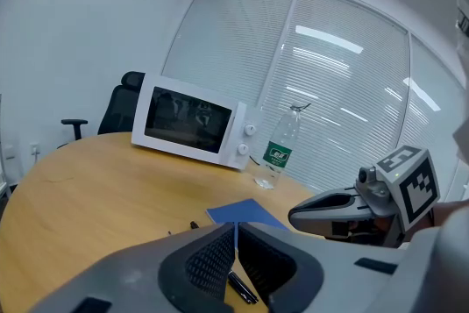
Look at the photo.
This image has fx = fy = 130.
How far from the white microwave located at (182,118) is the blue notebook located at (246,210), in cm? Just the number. 34.1
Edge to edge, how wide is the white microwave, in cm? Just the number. 23.4
